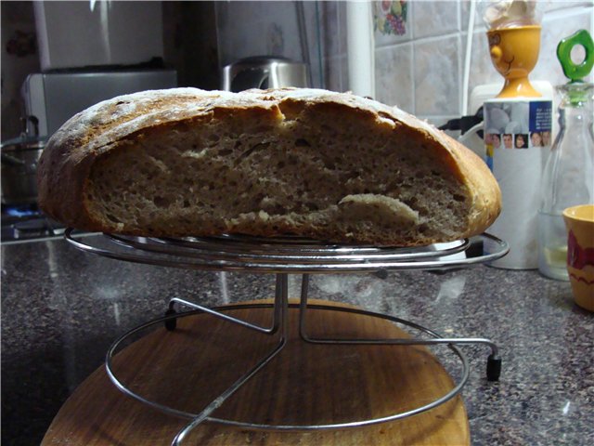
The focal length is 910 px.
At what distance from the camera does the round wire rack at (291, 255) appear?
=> 48.8 cm
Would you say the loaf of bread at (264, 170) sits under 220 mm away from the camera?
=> no
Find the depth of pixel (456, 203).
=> 49.4 cm
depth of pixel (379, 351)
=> 56.0 cm
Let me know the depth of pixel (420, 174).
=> 49.5 cm
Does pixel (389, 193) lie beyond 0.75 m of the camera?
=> no
